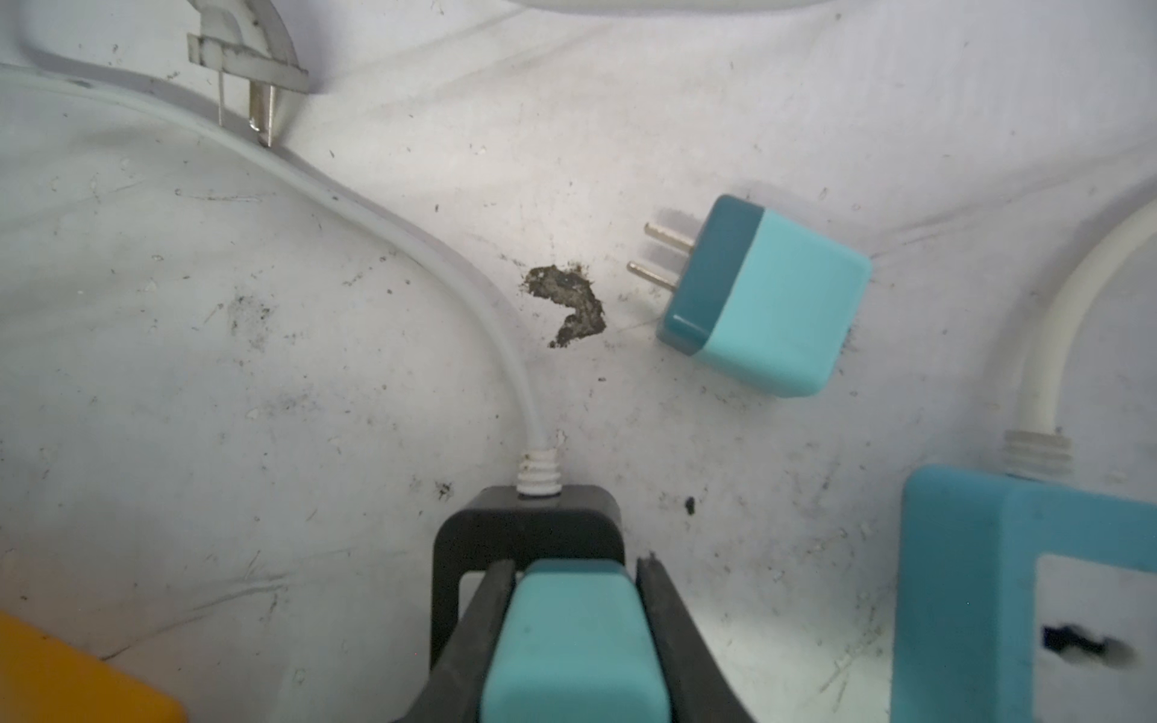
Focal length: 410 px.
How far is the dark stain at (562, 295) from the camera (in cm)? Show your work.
Actual size ≈ 2.6 cm
Opposite edges: (550, 266), (580, 337)
Size in the image = √((580 - 550)² + (337 - 266)²) = 77 px
Depth = focal length × actual size / size in the image = 410 × 2.6 / 77 = 13.8 cm
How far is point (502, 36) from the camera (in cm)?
15.9
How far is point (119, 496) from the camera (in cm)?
15.0
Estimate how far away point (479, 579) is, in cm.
10.0
